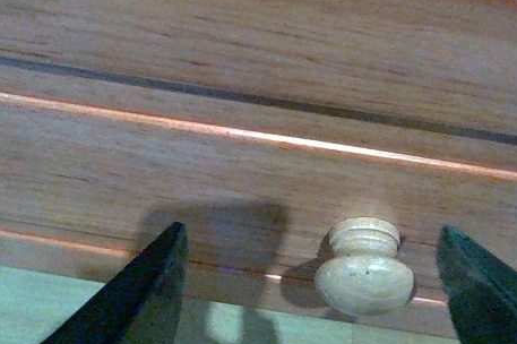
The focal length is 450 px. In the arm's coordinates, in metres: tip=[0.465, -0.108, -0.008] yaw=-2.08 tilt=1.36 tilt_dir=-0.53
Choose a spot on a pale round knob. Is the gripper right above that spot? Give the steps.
Pale round knob: at (363, 267)
Where the gripper would land: (309, 241)
Offset right in the picture ~ 0.013 m
Offset up in the picture ~ -0.003 m
Picture right, in the arm's axes = (cos(yaw), sin(yaw)) = (cos(-2.08), sin(-2.08)) = (-0.487, -0.873)
Picture up, in the arm's axes = (-sin(yaw), cos(yaw)) = (0.873, -0.487)
Move = offset right * picture right + offset up * picture up = 0.013 * (-0.487, -0.873) + (-0.003) * (0.873, -0.487) = (-0.009, -0.010) m
Goal = tip + move = (0.465, -0.108) + (-0.009, -0.010) = (0.456, -0.118) m
Distance to move = sqrt((-0.009)**2 + (-0.010)**2) = 0.013 m
Lined up (within 0.02 m)? 0.013 < 0.02, so yes
